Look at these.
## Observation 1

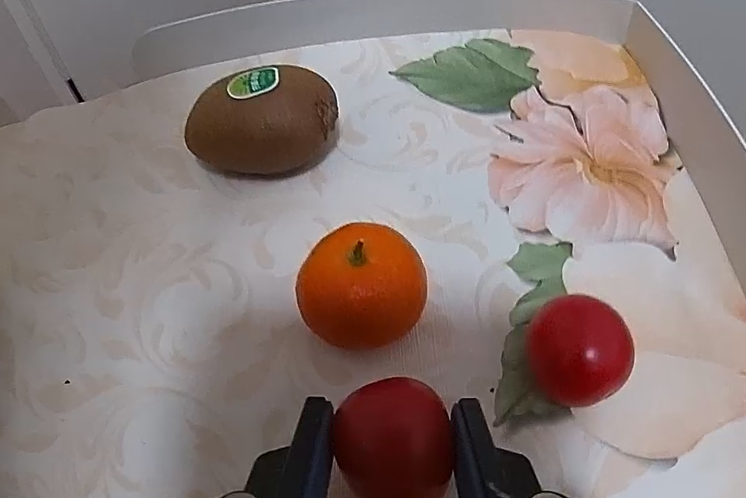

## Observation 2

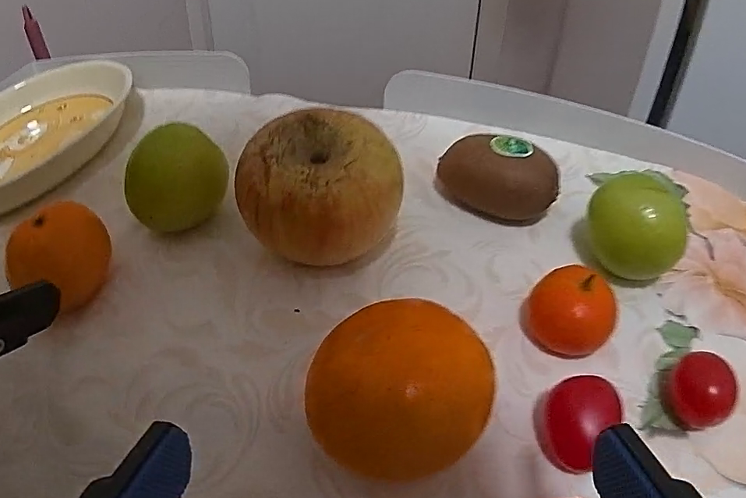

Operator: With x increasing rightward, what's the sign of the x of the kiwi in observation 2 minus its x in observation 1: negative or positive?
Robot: positive
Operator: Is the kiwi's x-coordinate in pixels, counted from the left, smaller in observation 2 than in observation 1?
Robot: no
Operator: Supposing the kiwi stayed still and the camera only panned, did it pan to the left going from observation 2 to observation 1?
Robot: no
